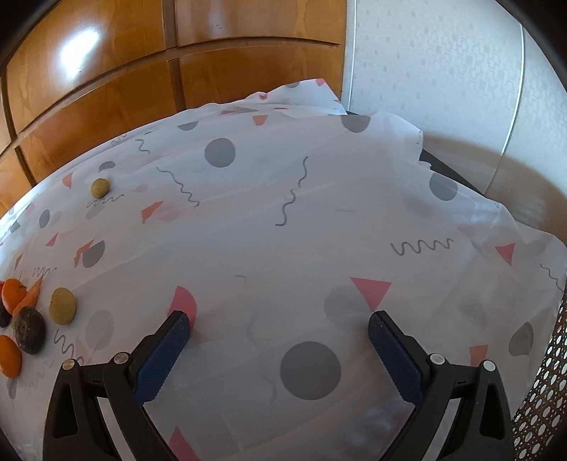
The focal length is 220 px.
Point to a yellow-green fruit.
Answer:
[62, 305]

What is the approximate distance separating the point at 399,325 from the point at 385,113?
19.5 centimetres

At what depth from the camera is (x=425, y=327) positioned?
0.344ft

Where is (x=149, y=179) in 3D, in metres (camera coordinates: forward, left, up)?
(0.208, 0.147, 0.077)

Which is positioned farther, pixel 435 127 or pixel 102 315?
pixel 435 127

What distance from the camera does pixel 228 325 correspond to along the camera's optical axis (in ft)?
0.366

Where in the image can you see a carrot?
(30, 296)

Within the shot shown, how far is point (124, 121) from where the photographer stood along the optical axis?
281mm

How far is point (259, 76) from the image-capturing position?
341 millimetres

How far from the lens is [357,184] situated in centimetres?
18.9

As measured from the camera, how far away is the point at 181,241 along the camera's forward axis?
0.151 metres

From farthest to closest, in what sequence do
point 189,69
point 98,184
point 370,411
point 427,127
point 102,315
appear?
point 427,127 → point 189,69 → point 98,184 → point 102,315 → point 370,411

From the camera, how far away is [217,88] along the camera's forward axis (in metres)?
0.328

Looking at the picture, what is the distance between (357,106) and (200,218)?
48.9 centimetres

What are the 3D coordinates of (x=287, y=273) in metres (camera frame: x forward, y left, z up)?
(0.133, -0.006, -0.016)

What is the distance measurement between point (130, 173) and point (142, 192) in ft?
0.161

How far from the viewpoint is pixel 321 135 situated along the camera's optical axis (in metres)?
0.183

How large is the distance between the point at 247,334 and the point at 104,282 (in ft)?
0.393

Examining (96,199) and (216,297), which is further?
(96,199)

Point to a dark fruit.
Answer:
(30, 329)
